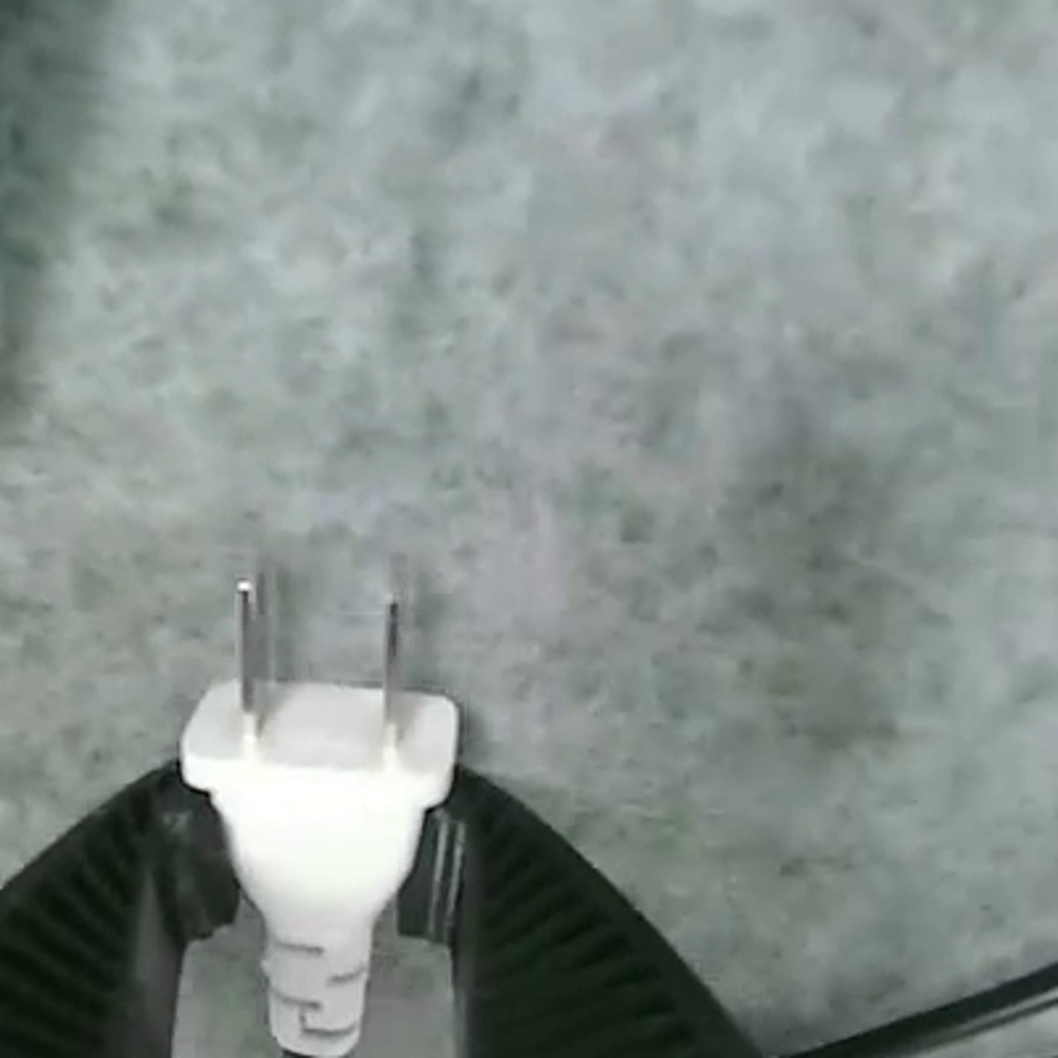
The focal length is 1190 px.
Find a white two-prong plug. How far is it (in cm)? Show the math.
Location: (320, 771)
Endpoints: (182, 763), (415, 848)
Apparent size = √((415 − 182)² + (848 − 763)²) = 248 px
Actual size ≈ 2.4 cm
Distance = focal length × actual size / apparent size = 1190 × 2.4 / 248 = 11.5 cm
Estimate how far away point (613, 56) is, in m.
0.095
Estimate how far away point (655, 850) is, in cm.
13.2
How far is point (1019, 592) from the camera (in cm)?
11.8
